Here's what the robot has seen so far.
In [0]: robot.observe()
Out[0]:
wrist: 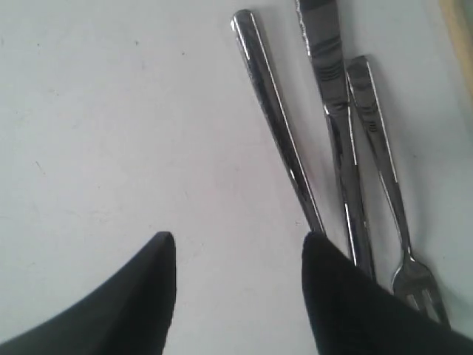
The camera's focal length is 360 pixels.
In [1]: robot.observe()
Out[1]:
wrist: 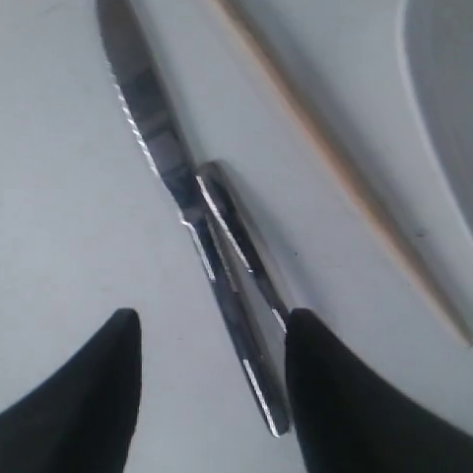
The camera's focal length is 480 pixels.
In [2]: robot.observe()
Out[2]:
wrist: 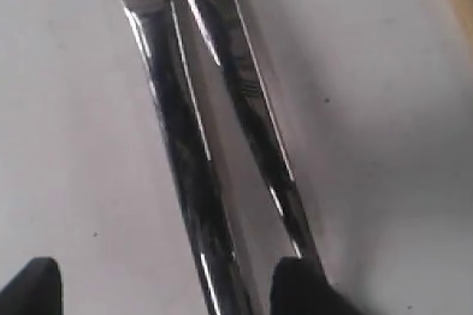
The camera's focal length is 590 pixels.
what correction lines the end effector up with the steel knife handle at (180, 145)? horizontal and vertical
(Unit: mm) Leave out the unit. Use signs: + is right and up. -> [+3, +23]
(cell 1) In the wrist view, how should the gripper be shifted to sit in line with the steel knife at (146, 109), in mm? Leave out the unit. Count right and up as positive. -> [-27, +42]
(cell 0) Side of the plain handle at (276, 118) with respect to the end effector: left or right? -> right
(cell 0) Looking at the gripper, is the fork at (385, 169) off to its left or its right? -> right
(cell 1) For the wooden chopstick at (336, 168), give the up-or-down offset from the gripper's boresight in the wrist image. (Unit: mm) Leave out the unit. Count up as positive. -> +20
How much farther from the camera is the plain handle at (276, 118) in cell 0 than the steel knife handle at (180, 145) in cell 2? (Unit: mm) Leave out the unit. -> 23
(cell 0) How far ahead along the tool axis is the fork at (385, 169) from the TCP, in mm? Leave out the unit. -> 57
